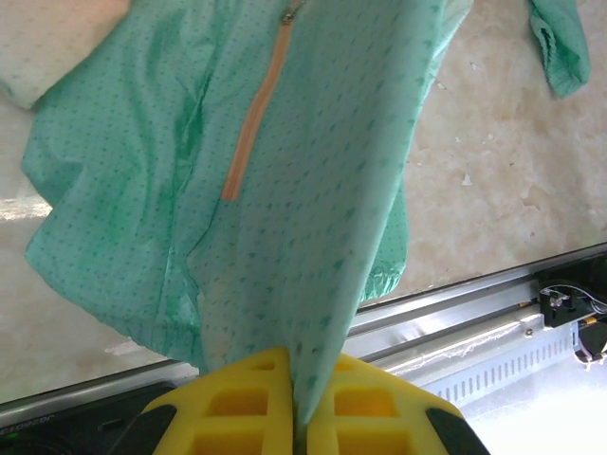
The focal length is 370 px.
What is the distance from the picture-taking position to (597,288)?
1.457ft

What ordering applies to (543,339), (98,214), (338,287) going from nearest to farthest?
(338,287)
(98,214)
(543,339)

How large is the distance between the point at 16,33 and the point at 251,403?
8.98 inches

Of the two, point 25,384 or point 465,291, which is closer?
point 25,384

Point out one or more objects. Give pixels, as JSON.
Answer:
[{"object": "green hem", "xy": [313, 313]}]

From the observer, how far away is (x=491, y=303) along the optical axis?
1.321 ft

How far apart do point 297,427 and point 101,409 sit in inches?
9.39

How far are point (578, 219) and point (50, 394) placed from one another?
0.567m

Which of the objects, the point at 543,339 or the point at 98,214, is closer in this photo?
the point at 98,214

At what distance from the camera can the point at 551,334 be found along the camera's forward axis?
44.8 centimetres

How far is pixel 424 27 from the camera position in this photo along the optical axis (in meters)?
0.076

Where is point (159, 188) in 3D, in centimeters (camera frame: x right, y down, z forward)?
(-8.6, -2.7, 23.4)

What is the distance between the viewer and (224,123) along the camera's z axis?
0.797ft

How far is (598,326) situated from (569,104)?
0.292 meters

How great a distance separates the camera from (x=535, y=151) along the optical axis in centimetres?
41.9

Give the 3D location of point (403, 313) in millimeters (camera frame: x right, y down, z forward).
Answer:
(100, 78, 351)

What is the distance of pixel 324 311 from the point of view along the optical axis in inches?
2.89

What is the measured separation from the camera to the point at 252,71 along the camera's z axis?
0.248m
